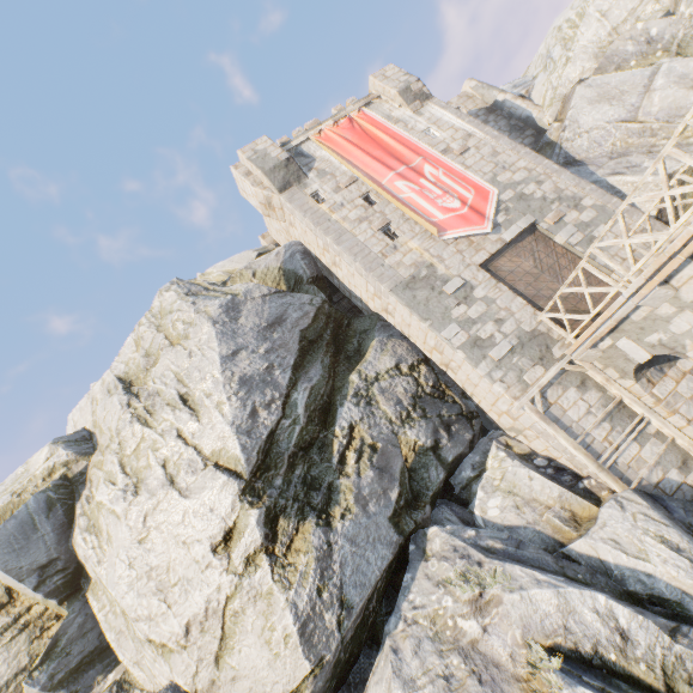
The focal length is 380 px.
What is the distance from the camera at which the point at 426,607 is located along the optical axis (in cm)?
855

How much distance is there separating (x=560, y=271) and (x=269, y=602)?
13.2 meters

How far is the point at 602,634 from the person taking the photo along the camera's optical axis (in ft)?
22.9

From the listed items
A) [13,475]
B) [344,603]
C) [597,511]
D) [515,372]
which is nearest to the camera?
[344,603]

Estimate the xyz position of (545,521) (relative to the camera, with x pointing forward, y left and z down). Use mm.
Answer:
(9750, -5027, 4417)

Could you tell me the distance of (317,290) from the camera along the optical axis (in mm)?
15184

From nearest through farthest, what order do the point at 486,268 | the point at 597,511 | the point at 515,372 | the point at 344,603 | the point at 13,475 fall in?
1. the point at 344,603
2. the point at 597,511
3. the point at 515,372
4. the point at 486,268
5. the point at 13,475

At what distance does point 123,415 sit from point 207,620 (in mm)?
7193

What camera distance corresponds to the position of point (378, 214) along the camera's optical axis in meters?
14.7

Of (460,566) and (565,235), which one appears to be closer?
(460,566)

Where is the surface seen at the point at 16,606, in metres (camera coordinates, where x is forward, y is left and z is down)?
(13.39, 11.49, 9.00)

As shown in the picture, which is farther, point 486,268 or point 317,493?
point 486,268

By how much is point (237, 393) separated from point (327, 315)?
5082mm

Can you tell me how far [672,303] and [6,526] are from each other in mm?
19830

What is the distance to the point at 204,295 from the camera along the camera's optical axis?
1488 cm

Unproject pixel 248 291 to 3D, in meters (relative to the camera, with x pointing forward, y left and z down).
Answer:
(14.39, 3.71, -2.09)

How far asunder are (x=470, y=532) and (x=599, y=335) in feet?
19.8

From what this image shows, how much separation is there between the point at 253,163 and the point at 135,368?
378 inches

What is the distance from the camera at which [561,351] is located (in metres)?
11.6

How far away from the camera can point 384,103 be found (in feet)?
58.5

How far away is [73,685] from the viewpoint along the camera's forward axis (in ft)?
37.8

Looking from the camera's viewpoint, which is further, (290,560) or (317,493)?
(317,493)

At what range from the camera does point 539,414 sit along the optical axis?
418 inches
